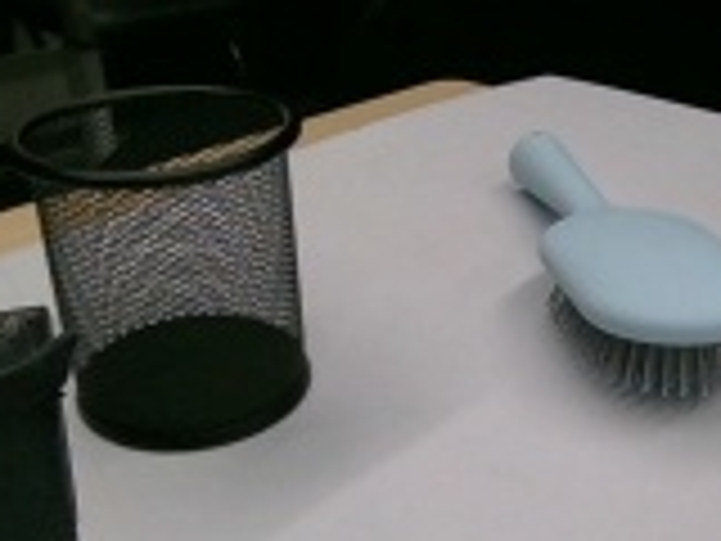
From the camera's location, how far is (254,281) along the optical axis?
319 mm

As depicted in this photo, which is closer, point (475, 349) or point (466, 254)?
point (475, 349)

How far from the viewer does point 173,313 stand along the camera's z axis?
0.310m

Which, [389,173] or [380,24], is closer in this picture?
[389,173]

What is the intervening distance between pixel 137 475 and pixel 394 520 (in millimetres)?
87

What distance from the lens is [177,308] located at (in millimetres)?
309

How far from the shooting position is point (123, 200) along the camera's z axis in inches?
11.43

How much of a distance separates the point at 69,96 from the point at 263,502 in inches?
66.09

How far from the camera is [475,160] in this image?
0.569 metres

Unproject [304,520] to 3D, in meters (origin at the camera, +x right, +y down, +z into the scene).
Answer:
(-0.017, 0.076, 0.298)

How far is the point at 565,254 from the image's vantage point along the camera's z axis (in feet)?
1.210

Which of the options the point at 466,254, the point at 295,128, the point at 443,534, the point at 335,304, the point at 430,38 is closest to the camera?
the point at 443,534

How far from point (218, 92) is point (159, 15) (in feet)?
5.720

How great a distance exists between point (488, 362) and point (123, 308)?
0.455 ft

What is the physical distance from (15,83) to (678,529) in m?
1.703

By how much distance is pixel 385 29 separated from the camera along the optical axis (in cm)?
96.8

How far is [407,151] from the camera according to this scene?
0.588 meters

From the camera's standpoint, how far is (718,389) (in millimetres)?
347

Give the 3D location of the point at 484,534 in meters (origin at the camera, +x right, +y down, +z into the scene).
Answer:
(0.037, 0.079, 0.287)

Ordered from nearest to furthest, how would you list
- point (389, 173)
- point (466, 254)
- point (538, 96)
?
point (466, 254) → point (389, 173) → point (538, 96)

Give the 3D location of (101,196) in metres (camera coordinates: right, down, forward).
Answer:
(-0.072, -0.020, 0.290)

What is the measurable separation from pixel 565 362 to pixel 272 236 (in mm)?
126
